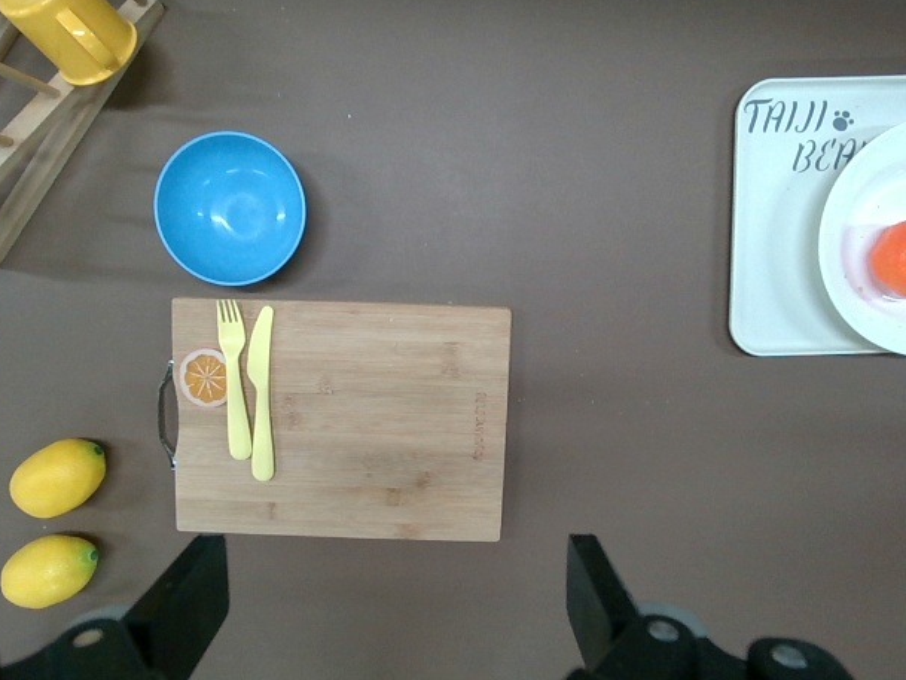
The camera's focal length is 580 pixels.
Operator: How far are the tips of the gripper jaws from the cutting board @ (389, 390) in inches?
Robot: 15.9 inches.
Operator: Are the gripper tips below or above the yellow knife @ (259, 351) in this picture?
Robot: Below.
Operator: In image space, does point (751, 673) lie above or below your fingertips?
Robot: Below.
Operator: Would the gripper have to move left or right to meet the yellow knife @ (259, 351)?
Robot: Left.
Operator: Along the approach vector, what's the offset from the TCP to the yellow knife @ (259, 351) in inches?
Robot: 15.6 inches.
